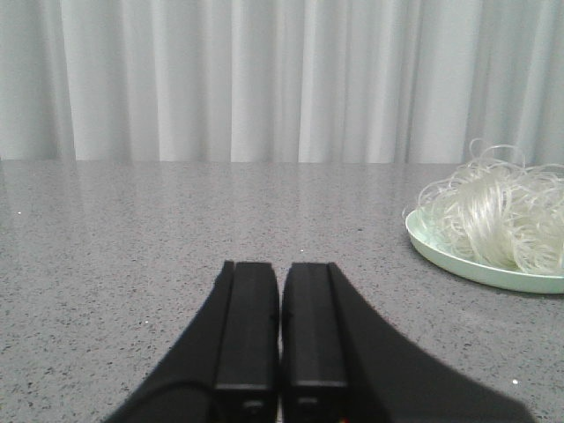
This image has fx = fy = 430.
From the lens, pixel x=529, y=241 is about thirty-five centimetres away.
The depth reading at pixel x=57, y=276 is thirty-seven centimetres.
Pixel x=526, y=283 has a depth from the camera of thirty-four centimetres.
